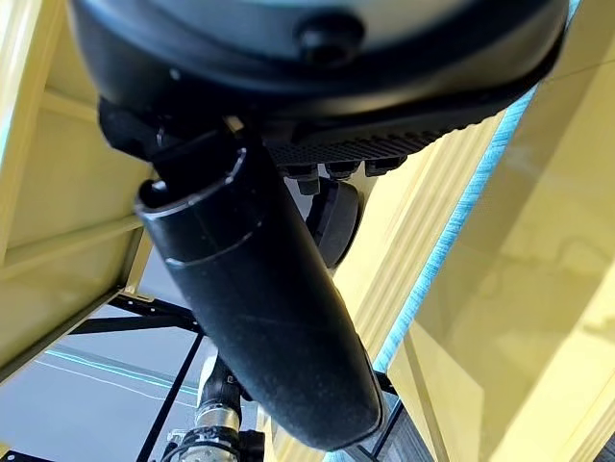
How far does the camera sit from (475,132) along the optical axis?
269 millimetres

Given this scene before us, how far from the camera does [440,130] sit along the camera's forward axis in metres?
0.07

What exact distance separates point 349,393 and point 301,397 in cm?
1.2

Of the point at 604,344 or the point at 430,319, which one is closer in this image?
the point at 604,344

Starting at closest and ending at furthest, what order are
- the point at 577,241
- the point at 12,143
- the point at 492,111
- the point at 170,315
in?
the point at 492,111
the point at 12,143
the point at 577,241
the point at 170,315

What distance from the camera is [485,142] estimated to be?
0.898ft

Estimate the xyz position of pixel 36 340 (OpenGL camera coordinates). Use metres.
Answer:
(-0.447, -0.170, -0.472)

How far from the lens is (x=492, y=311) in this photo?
583 mm

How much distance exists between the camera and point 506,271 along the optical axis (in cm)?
58.5

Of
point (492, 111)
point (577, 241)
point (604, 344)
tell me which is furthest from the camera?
point (577, 241)

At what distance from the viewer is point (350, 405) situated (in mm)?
72

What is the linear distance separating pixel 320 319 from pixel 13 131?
0.34m

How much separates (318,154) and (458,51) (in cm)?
3.6

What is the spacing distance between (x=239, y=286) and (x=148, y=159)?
29mm

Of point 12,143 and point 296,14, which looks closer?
point 296,14

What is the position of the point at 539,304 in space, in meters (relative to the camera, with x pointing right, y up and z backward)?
(0.399, -0.116, -0.500)

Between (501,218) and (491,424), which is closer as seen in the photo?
(491,424)

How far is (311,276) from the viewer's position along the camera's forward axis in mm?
63

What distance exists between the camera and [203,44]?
0.04 metres

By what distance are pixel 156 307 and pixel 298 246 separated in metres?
0.87

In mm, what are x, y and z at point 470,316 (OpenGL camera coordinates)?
(353, -171, -633)

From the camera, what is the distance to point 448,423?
1.926 ft

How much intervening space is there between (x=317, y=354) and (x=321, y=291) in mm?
14
